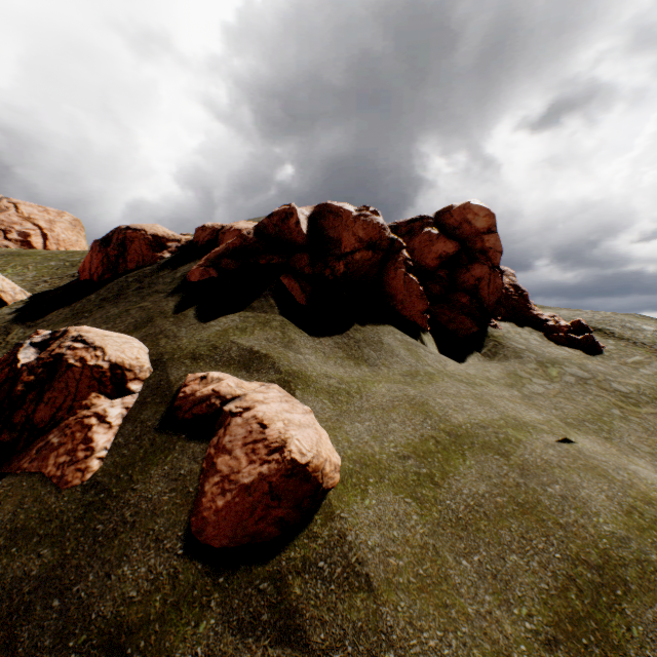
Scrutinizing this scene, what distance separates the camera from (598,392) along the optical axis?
1491 centimetres

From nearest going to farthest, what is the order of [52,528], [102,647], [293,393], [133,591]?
[102,647], [133,591], [52,528], [293,393]

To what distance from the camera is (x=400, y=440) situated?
313 inches

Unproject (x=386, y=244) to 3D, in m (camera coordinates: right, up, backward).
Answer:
(2.74, 3.95, -15.49)

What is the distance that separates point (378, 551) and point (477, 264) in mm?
20226

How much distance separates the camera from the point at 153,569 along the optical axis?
5285 millimetres

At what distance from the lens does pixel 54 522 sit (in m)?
6.36

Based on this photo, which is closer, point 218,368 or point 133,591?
point 133,591

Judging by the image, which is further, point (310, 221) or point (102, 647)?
point (310, 221)

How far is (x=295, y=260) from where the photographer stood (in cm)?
1445

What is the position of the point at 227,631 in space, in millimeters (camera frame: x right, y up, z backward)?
(-1410, -4231, -4582)

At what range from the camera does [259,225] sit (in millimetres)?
15906

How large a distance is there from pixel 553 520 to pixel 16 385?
1320 cm

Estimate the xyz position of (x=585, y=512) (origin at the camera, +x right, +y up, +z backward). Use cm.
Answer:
(546, -391, -697)

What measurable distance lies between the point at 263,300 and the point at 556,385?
541 inches

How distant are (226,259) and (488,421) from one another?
12053mm

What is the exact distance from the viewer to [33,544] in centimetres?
605

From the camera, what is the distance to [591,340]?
20047 mm

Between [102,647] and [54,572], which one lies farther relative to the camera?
[54,572]

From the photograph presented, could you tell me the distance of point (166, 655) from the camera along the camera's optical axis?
442 centimetres

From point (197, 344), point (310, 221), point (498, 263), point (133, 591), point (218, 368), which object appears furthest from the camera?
point (498, 263)

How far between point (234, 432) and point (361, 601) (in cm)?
378

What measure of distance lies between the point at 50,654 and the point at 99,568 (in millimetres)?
1031
